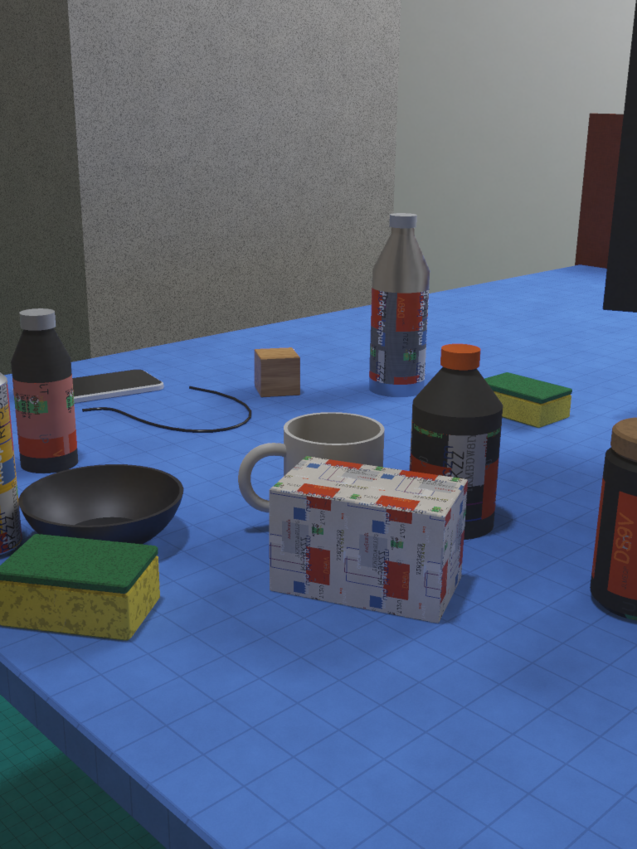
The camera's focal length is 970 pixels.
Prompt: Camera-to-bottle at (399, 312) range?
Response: 107.4 centimeters

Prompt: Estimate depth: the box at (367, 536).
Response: 62.9 centimeters

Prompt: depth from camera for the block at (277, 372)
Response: 109.3 centimeters

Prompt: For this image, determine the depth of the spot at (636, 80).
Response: 90.3 centimeters

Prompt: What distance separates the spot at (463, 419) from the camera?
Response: 71.8 centimeters

